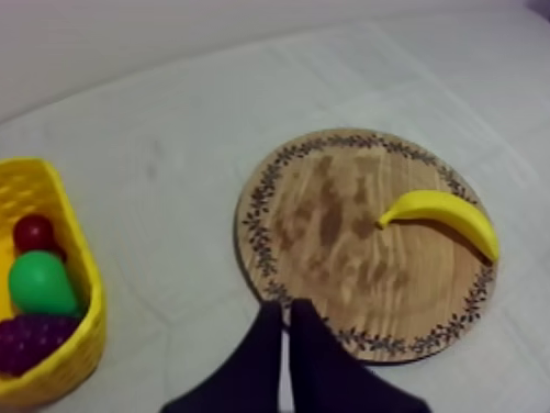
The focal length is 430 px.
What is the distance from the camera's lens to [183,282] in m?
0.438

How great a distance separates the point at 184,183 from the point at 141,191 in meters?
0.056

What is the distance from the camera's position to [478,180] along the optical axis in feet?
1.752

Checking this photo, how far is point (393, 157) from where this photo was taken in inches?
20.88

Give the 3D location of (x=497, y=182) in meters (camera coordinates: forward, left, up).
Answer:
(0.533, -0.310, 0.033)

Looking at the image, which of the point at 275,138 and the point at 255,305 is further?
the point at 275,138

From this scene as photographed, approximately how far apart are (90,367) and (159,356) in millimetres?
73

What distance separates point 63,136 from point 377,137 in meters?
0.436

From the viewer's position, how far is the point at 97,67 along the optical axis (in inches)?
22.01

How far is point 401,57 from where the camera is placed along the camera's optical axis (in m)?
0.692

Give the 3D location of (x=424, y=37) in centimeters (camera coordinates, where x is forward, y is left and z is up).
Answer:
(74.3, -28.9, 32.8)

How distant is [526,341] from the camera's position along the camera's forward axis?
0.401 meters

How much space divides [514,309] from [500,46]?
1.957 ft

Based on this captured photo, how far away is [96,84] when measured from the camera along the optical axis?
58.0 centimetres

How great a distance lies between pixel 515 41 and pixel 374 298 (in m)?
0.725

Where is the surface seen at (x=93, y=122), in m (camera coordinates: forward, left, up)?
(0.562, 0.259, 0.121)

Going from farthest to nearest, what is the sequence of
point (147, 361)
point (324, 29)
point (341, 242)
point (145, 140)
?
1. point (324, 29)
2. point (145, 140)
3. point (341, 242)
4. point (147, 361)

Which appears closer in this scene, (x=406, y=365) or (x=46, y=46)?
(x=406, y=365)

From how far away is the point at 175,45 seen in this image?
61.6 centimetres

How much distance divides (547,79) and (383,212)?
0.546 meters

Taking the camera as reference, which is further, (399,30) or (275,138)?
(399,30)

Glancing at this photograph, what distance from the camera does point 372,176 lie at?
0.512m

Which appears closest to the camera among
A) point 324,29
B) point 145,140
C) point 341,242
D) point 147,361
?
point 147,361
